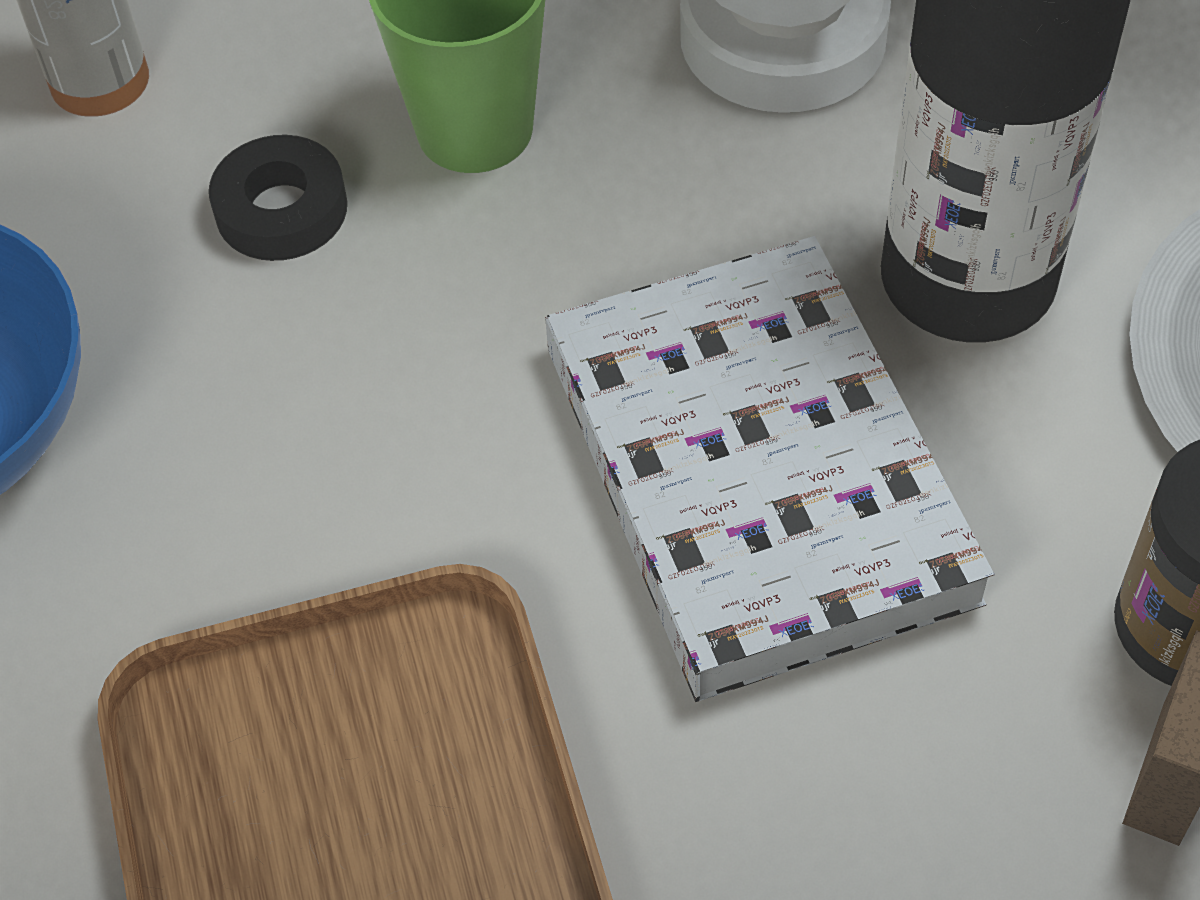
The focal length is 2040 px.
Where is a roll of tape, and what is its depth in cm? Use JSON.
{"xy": [285, 223], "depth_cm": 102.4}
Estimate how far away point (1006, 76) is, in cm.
84.2
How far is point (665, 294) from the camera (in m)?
0.980
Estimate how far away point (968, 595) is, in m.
0.903
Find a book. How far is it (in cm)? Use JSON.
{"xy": [763, 467], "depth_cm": 92.4}
